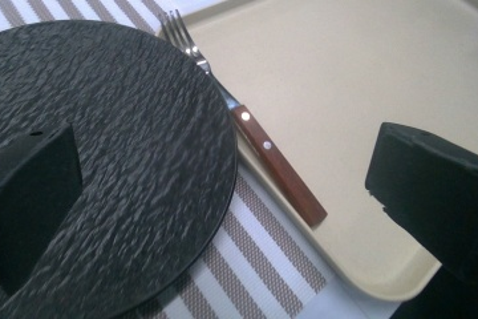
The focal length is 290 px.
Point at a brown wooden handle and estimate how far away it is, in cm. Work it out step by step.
Position in the image: (298, 194)
Endpoints: (233, 109), (319, 222)
Apparent size = sqrt((319 - 233)^2 + (222 - 109)^2) = 142 px
Real size ≈ 9.8 cm
Depth = focal length * real size / apparent size = 290 * 9.8 / 142 = 20.0 cm
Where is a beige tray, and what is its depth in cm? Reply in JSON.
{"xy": [335, 67], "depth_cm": 26.6}
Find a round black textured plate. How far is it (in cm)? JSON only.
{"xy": [90, 75], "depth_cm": 20.8}
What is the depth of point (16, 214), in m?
0.06
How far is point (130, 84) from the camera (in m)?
0.21
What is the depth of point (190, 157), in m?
0.18
